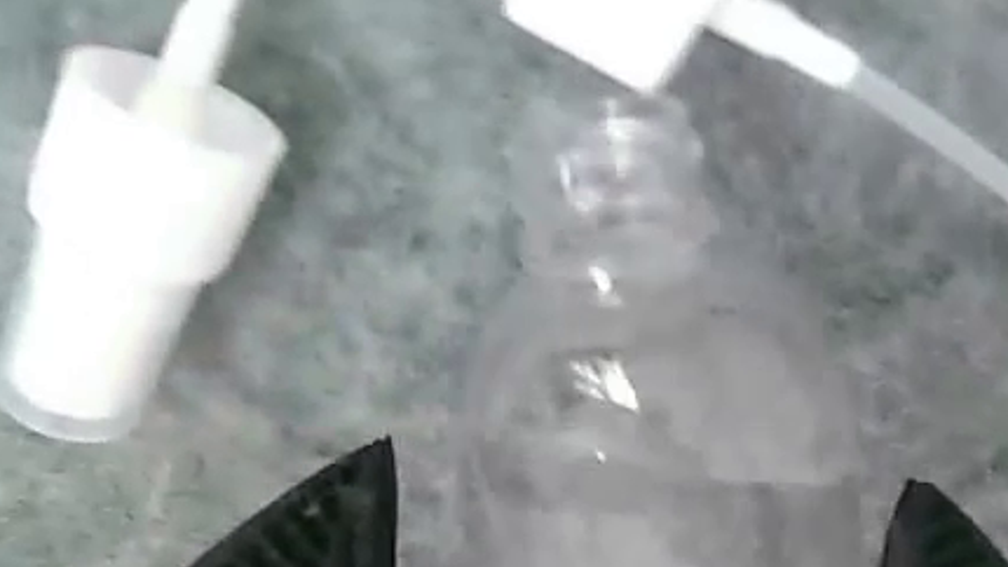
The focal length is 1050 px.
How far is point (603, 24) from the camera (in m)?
0.107
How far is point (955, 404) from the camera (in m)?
0.142
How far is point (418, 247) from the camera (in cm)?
13.5
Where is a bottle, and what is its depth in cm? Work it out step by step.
Location: (659, 436)
Edges: (479, 506), (853, 474)
Size in the image = sqrt((853 - 479)**2 + (506 - 474)**2) = 375 px
Real size ~ 5.2 cm
Depth = focal length * real size / size in the image = 1050 * 5.2 / 375 = 14.6 cm
